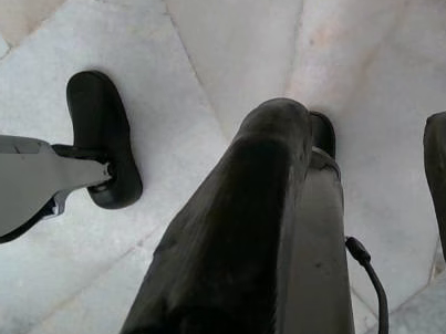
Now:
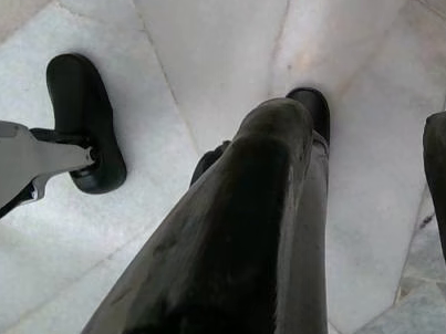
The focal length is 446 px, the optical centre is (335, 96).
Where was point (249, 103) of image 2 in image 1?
[273, 80]
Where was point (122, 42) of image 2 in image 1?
[146, 26]
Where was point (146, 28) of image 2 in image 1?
[169, 11]
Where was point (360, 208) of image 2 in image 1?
[389, 183]
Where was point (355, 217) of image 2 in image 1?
[385, 192]
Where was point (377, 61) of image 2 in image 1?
[400, 32]
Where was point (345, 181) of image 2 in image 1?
[373, 156]
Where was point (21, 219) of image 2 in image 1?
hidden
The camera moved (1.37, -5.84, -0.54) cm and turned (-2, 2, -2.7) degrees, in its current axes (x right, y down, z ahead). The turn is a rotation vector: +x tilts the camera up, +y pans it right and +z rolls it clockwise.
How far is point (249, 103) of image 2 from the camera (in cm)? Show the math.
Match in image 1: (273, 80)
Lens distortion: small
Without the rotation = (273, 80) rotated by (2, -2, 2.7) degrees = (258, 61)
Parallax in y = 61 - 103 = -42 px
Pixels from centre = 61 - 96 = -35 px
Depth = (focal length · move down - pixels from centre · move ahead) / parallax = (446 · (-5.84) - (-35) · (-0.54)) / (-42) = (-2604.64 - 18.9) / (-42) = -2623.54 / (-42) = 62.5 cm
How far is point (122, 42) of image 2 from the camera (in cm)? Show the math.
Match in image 1: (146, 26)
Lens distortion: small
Without the rotation = (146, 26) rotated by (2, -2, 2.7) degrees = (130, -1)
Parallax in y = -1 - 42 = -43 px
Pixels from centre = -1 - 96 = -97 px
Depth = (focal length · move down - pixels from centre · move ahead) / parallax = (446 · (-5.84) - (-97) · (-0.54)) / (-43) = (-2604.64 - 52.38) / (-43) = -2657.02 / (-43) = 61.8 cm
